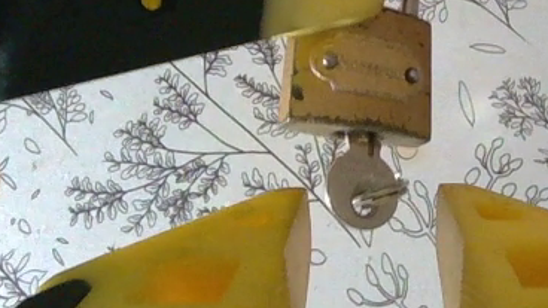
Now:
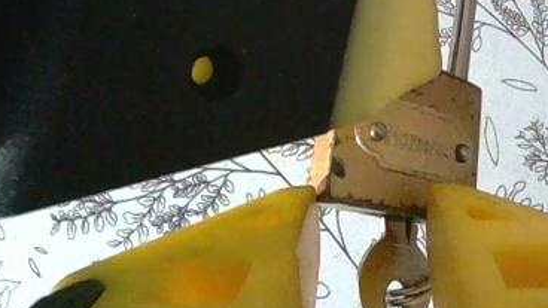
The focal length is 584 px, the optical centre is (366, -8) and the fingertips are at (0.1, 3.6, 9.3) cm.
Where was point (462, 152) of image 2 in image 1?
[411, 74]
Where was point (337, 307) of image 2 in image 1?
[334, 269]
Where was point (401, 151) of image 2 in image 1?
[353, 75]
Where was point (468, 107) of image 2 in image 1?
[416, 37]
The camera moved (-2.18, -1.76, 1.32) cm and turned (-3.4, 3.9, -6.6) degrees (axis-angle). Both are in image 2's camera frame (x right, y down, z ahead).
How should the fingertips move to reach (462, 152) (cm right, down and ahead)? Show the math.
Match in image 1: (411, 74)
Lens distortion: small
Without the rotation = (411, 74) rotated by (3.4, -3.9, 6.6) degrees = (363, 41)
Parallax in y = 41 - 152 = -111 px
Pixels from centre = 41 - (-8) = 49 px
Depth = (focal length · move down - pixels from centre · move ahead) / parallax = (584 · (-1.76) - 49 · 1.32) / (-111) = (-1027.84 - 64.68) / (-111) = -1092.52 / (-111) = 9.8 cm
Right of the camera = (x - centre x) · depth / focal length = (462 - 366) · 9.8 / 584 = 1.6 cm
Down from the camera = (y - centre y) · depth / focal length = (152 - (-8)) · 9.8 / 584 = 2.7 cm
From the fingertips = (right, down, depth) - fingertips = (1.6, 2.7, 9.8) - (0.1, 3.6, 9.3) = (1.5, -0.9, 0.5) cm
Would the fingertips close on that exact spot? maybe
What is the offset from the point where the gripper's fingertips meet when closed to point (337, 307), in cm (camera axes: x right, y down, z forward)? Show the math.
Match in image 1: (334, 269)
Lens distortion: small
Without the rotation = (334, 269) rotated by (3.4, -3.9, 6.6) degrees = (266, 222)
Parallax in y = 222 - 307 = -85 px
Pixels from centre = 222 - (-8) = 230 px
Depth = (focal length · move down - pixels from centre · move ahead) / parallax = (584 · (-1.76) - 230 · 1.32) / (-85) = (-1027.84 - 303.6) / (-85) = -1331.44 / (-85) = 15.7 cm
Right of the camera = (x - centre x) · depth / focal length = (337 - 366) · 15.7 / 584 = -0.8 cm
Down from the camera = (y - centre y) · depth / focal length = (307 - (-8)) · 15.7 / 584 = 8.5 cm
From the fingertips = (right, down, depth) - fingertips = (-0.8, 8.5, 15.7) - (0.1, 3.6, 9.3) = (-0.9, 4.9, 6.4) cm
Would the fingertips close on that exact spot? no
